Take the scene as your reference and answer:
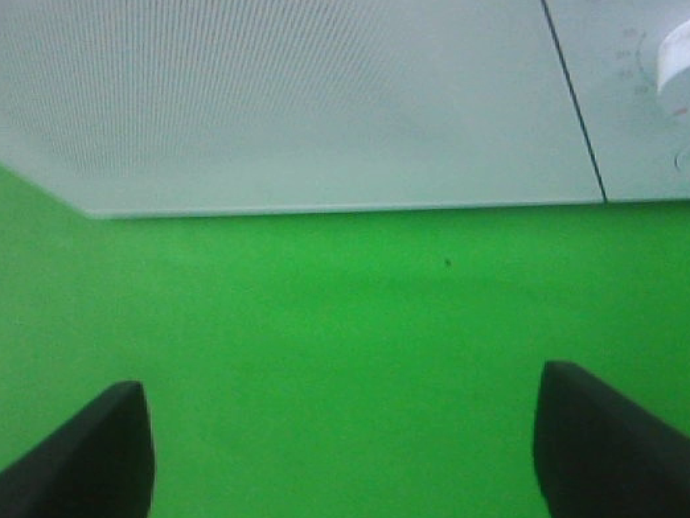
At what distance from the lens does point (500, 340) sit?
29.8 centimetres

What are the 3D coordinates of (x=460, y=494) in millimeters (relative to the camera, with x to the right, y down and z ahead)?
(47, 96, 274)

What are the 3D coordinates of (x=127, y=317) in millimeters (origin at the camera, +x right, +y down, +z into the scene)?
(-127, 34, 386)

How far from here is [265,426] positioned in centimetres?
32.5

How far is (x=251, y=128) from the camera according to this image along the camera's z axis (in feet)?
0.998

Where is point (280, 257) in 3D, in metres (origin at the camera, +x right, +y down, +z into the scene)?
(-0.036, -0.001, 0.373)

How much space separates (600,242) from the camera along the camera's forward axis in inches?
11.67

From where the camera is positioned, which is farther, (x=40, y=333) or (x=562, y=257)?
(x=40, y=333)

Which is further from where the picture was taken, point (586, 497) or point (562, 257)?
point (562, 257)

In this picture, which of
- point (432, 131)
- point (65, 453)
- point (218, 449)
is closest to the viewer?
point (65, 453)

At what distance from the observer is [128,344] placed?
37.7 centimetres

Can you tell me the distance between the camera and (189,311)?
0.375m

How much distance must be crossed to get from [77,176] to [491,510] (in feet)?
0.928

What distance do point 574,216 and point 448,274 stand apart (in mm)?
63

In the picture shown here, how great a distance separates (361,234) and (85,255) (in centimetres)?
18.2

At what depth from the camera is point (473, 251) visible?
12.70 inches

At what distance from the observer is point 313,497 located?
29.8cm

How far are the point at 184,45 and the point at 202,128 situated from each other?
0.059m

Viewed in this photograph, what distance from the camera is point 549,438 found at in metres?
0.108

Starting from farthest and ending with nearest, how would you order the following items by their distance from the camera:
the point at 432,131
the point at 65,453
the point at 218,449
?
the point at 218,449, the point at 432,131, the point at 65,453

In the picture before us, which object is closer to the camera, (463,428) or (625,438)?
(625,438)

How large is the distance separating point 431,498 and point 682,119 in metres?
0.173

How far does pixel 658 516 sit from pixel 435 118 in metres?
0.201
